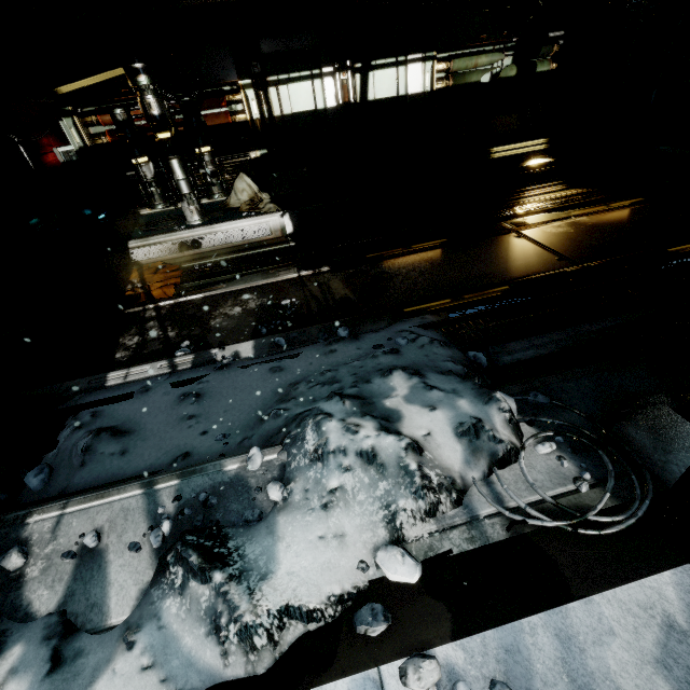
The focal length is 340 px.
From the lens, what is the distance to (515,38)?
7.29m

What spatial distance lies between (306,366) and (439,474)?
1.96m

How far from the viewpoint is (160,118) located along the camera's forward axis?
5594 millimetres

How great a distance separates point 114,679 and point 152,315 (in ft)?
14.1

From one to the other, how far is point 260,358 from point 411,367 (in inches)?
67.1

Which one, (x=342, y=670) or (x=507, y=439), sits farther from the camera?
(x=507, y=439)

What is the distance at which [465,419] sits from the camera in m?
2.08

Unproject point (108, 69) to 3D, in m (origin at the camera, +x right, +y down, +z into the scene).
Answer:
(-3.94, -4.59, 5.75)

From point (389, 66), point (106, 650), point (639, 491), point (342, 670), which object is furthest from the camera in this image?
point (389, 66)

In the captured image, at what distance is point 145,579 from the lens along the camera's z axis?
1.75 metres

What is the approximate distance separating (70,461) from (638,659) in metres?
3.76

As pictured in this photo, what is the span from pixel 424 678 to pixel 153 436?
263 cm

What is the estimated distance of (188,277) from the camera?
573cm

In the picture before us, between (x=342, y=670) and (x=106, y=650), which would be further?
(x=106, y=650)

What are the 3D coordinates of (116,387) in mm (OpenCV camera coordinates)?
(-2453, 458, 3711)

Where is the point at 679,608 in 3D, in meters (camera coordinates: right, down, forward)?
(1.37, 1.08, 1.42)

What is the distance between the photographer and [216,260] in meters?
6.23

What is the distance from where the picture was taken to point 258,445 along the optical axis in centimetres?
254

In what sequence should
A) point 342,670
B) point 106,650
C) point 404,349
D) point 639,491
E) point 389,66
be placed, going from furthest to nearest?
point 389,66
point 404,349
point 639,491
point 106,650
point 342,670

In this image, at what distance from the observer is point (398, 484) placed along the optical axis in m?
1.79

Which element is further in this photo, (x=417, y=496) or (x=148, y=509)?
(x=148, y=509)

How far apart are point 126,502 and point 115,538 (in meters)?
0.21

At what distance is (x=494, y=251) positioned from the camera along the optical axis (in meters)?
5.15
